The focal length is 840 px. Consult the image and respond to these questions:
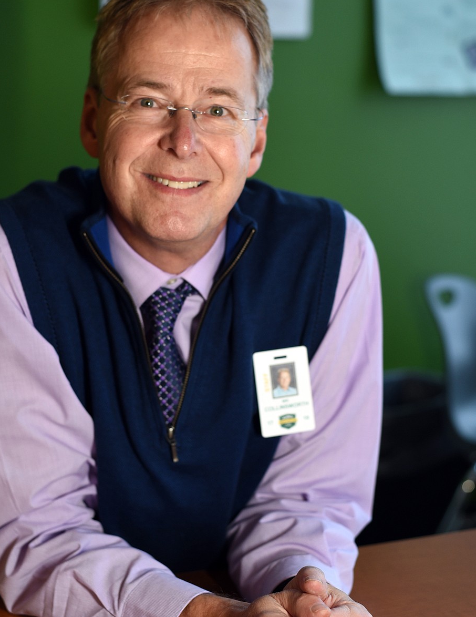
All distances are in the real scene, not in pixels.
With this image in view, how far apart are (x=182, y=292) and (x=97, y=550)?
1.50 feet

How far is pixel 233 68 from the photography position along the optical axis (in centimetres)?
136

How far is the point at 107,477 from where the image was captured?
1315 mm

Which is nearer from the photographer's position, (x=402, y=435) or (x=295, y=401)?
(x=295, y=401)

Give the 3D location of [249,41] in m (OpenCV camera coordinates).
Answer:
(0.02, -0.44, 1.41)

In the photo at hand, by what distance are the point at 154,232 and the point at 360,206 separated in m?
2.08

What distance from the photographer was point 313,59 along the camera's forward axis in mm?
3148

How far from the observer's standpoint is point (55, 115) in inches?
110

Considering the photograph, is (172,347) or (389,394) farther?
(389,394)

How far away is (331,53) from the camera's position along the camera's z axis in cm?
317

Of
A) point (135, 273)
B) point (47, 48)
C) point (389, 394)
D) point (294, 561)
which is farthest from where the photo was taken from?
point (389, 394)

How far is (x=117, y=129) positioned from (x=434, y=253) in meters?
2.32

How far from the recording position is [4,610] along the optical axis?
3.75ft

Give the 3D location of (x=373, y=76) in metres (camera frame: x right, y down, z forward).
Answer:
(0.52, -0.89, 3.25)

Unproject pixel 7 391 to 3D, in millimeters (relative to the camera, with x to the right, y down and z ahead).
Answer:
(-334, 120, 1220)

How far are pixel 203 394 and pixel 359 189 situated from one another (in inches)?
82.8

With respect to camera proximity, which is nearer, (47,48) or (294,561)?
(294,561)

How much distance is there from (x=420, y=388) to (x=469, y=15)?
151 cm

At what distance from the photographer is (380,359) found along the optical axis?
1463 millimetres

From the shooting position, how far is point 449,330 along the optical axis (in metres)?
2.96

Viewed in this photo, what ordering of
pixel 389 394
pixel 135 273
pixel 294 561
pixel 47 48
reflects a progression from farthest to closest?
pixel 389 394
pixel 47 48
pixel 135 273
pixel 294 561

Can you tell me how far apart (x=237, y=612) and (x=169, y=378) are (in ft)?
1.46

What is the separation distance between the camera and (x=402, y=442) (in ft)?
9.95
